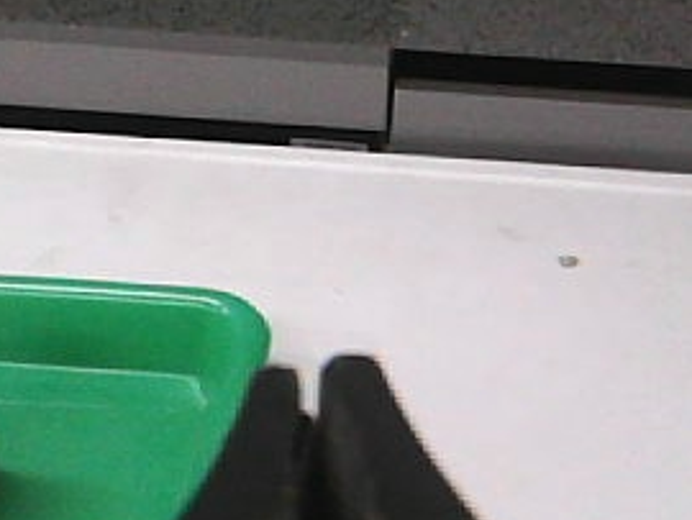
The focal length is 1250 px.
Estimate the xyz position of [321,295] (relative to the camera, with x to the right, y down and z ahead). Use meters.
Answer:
(-0.010, 0.014, 0.517)

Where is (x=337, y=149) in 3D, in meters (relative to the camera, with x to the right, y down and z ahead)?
(-0.005, -0.056, 0.641)

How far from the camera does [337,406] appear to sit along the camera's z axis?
0.105 metres

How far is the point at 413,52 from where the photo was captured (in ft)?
2.007

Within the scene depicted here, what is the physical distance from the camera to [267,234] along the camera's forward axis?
0.559m

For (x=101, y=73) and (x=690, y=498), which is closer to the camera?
(x=690, y=498)

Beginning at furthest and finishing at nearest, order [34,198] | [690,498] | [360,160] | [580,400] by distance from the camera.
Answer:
1. [360,160]
2. [34,198]
3. [580,400]
4. [690,498]

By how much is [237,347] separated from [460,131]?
8.74 inches

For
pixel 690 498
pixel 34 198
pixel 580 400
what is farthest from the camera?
pixel 34 198

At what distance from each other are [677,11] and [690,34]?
0.013 m

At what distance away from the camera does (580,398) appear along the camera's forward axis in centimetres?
46.4

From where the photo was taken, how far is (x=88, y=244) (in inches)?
21.56

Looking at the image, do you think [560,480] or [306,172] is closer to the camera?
[560,480]

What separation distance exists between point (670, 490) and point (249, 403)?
34.2 centimetres

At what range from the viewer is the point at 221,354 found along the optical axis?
45.7cm

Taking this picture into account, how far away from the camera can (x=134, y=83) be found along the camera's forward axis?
2.068 feet

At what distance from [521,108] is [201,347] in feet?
0.764

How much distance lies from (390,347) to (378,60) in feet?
0.579

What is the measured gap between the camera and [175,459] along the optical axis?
16.95 inches

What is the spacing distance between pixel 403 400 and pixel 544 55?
0.693 feet

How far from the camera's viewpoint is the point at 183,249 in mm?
546

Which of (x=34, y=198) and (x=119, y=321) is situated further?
(x=34, y=198)

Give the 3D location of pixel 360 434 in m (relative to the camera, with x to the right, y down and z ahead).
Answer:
(0.001, 0.013, 0.100)
